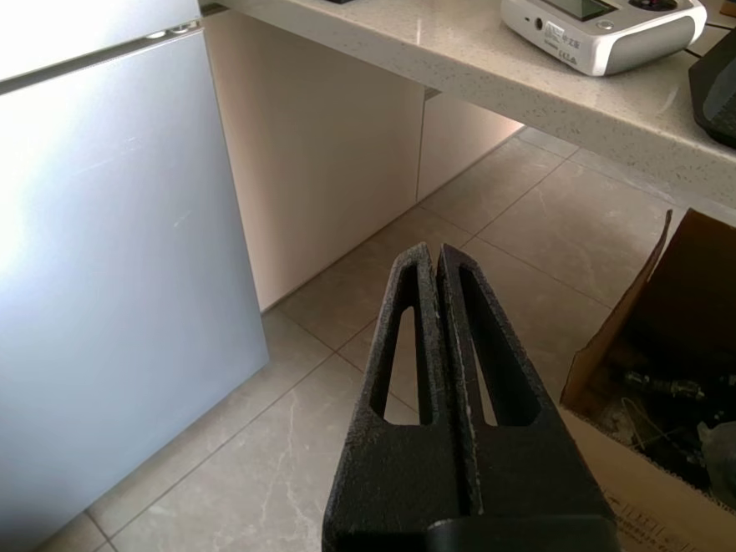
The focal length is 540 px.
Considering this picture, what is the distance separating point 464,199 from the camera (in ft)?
5.961

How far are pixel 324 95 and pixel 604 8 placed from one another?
26.21 inches

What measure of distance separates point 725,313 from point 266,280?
1.093 meters

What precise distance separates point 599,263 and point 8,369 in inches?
58.70

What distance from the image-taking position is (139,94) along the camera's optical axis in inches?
29.14

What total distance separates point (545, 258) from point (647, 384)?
52.5 cm

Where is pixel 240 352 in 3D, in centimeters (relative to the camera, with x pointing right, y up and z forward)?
(-27.7, -16.6, 118.6)

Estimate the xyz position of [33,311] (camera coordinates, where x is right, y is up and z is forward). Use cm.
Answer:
(-47.0, -4.9, 77.5)

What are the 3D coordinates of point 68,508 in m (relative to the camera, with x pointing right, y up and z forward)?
(-0.559, -0.434, 1.024)

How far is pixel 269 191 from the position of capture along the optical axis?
113.0 cm

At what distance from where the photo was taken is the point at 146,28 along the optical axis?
70.3 centimetres

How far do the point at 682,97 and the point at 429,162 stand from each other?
108.8 centimetres

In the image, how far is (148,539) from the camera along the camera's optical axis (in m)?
1.049

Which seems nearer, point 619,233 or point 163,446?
point 163,446

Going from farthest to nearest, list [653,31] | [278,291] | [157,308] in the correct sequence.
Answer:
[278,291] → [157,308] → [653,31]

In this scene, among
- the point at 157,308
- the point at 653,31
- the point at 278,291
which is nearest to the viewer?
the point at 653,31

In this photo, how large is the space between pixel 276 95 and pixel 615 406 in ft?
3.327

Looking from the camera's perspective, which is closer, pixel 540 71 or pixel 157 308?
pixel 540 71

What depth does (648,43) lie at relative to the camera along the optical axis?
20.68 inches

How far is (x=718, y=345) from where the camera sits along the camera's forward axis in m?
1.289

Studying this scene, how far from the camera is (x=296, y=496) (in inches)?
43.37

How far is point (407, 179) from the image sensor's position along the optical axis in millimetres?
1529
